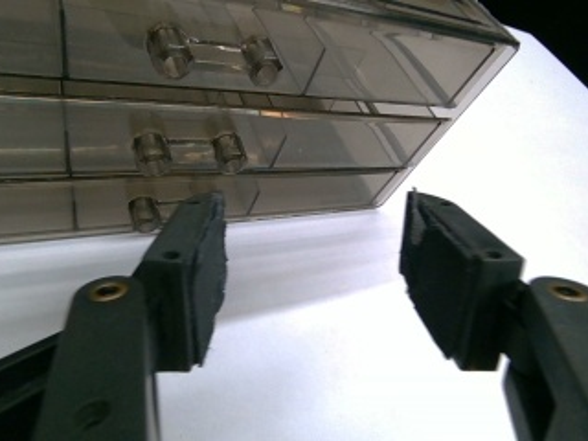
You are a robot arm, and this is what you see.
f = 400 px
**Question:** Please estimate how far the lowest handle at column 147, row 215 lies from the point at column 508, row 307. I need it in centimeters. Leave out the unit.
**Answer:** 11.9

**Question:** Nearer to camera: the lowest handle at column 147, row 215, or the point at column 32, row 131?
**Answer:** point at column 32, row 131

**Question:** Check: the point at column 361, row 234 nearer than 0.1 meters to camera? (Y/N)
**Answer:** N

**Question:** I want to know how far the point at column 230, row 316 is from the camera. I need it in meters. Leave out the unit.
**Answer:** 0.155

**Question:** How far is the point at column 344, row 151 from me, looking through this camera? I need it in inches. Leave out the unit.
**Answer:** 6.7

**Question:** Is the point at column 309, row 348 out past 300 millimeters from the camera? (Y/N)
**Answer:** N

